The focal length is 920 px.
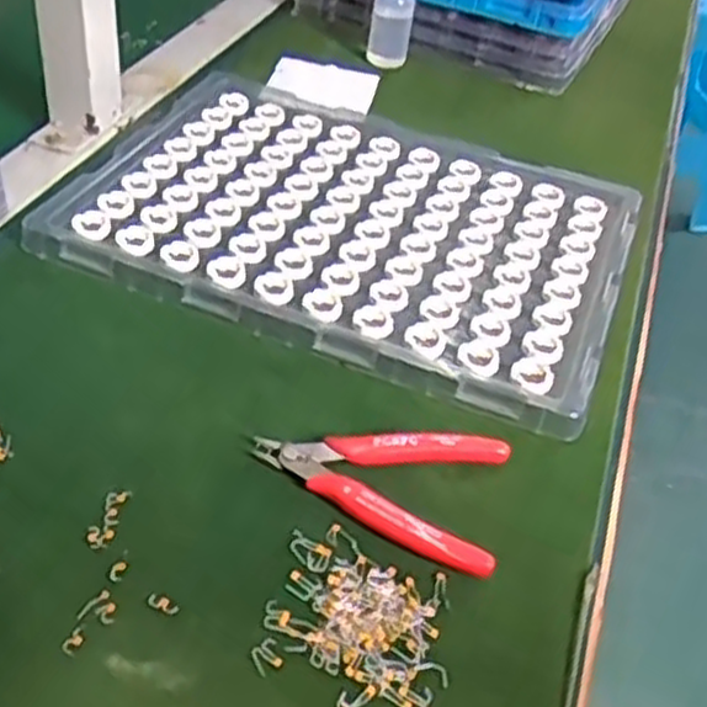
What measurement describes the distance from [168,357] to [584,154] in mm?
496

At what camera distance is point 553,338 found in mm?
538

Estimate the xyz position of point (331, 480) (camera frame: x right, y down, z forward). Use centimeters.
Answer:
(-1.0, 6.0, 43.8)

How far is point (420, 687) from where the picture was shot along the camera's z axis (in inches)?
14.86

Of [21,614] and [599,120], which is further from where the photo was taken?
[599,120]

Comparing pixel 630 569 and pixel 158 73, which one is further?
pixel 630 569

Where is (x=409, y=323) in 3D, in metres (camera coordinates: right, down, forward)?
(0.032, -0.018, 0.534)

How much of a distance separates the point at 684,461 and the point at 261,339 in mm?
1148

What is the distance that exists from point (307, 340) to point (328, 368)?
2.1cm

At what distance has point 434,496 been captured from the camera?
1.486ft

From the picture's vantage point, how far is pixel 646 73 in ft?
3.856

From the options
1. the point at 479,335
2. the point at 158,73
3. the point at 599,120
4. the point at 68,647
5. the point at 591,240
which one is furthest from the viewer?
the point at 599,120

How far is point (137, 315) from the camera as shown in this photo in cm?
51.8

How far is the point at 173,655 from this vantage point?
14.69 inches

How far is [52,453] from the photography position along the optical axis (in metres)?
0.440

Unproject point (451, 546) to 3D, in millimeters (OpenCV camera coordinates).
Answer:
(44, 86, 418)

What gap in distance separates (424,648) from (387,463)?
0.320 ft

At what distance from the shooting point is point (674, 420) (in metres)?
1.559

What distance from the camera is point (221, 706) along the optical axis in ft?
1.181

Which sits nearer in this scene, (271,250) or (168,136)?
(271,250)

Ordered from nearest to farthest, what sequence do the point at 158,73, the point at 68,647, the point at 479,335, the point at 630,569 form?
the point at 68,647 → the point at 479,335 → the point at 158,73 → the point at 630,569

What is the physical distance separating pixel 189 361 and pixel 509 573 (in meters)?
0.202

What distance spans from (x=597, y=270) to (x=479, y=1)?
0.325 m
